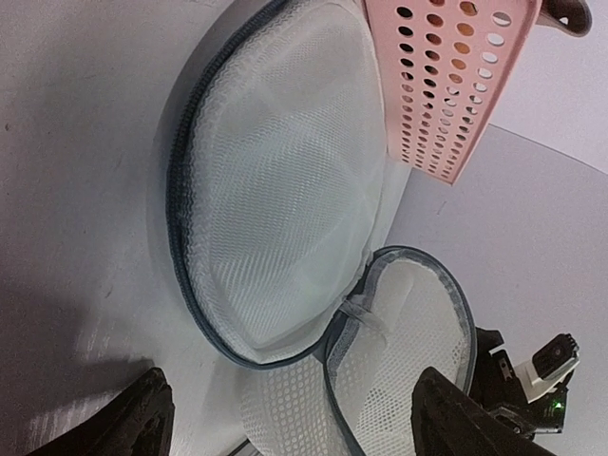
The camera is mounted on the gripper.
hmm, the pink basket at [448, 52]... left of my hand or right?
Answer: right
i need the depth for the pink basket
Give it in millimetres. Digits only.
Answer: 143
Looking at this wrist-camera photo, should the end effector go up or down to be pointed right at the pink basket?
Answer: up
